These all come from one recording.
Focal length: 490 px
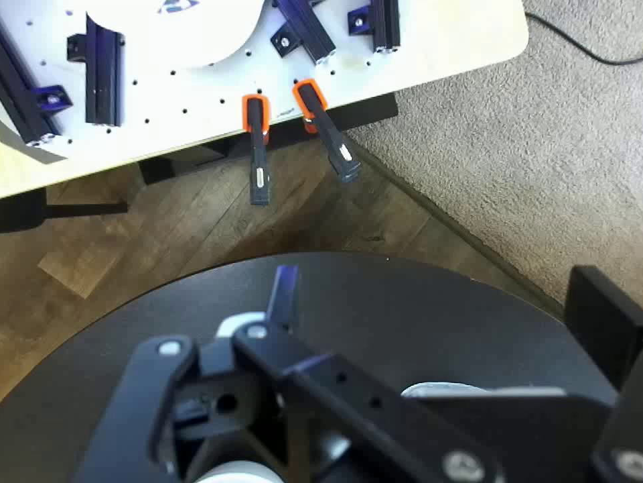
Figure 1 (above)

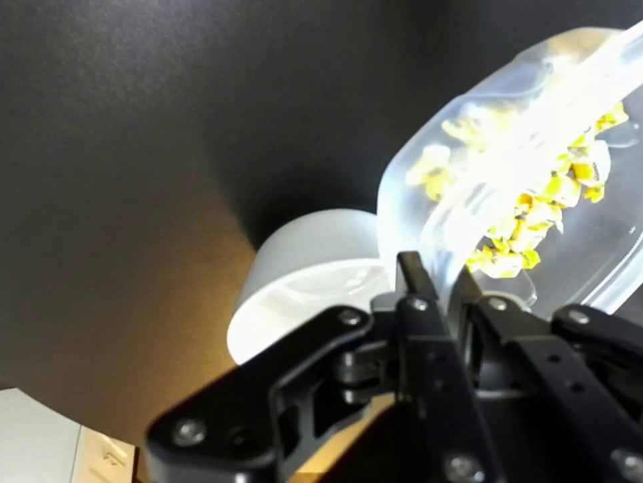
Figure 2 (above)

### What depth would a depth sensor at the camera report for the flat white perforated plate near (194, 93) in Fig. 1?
approx. 585 mm

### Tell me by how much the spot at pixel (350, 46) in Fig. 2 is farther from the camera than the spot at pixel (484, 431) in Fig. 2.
approx. 196 mm

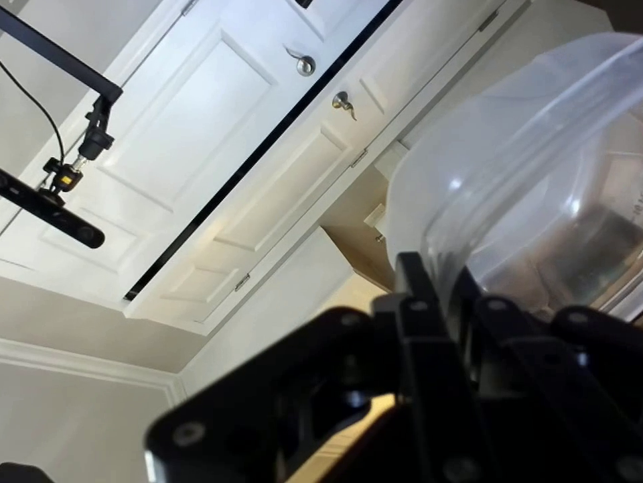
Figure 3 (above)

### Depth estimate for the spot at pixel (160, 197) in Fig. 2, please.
approx. 330 mm

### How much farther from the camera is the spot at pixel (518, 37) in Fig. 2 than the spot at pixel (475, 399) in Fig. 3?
197 mm

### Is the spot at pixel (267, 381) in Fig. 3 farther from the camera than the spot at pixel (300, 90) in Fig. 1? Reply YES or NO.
NO

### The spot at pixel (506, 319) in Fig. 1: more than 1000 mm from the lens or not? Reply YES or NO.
NO

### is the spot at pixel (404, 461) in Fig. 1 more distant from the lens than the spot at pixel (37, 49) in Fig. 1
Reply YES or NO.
NO

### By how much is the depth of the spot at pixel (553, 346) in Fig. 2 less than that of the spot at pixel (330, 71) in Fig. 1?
488 mm

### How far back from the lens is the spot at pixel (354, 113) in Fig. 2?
approx. 304 mm

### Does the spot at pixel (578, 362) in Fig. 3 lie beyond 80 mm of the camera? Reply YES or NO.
YES

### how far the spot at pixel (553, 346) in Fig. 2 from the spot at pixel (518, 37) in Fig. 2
approx. 240 mm

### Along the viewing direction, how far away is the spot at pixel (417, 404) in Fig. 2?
approx. 84 mm

